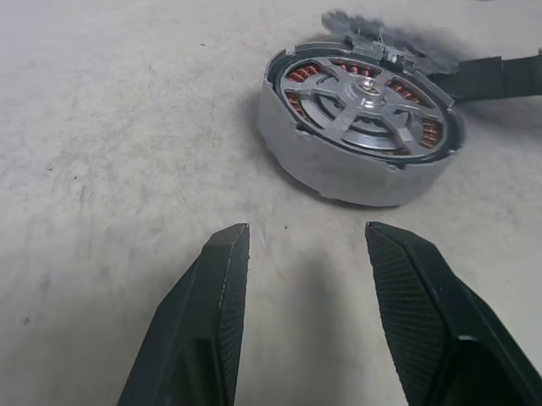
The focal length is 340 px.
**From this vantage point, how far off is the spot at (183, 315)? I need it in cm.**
I'd say 6.5 centimeters.

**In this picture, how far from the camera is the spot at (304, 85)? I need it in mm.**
Depth: 143 millimeters.

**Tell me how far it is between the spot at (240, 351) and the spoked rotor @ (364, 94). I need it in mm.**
It's about 115 millimeters.

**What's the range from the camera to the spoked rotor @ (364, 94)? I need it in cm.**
The depth is 14.6 centimeters.

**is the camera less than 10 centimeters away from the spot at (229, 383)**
Yes

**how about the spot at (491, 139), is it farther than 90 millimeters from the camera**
Yes

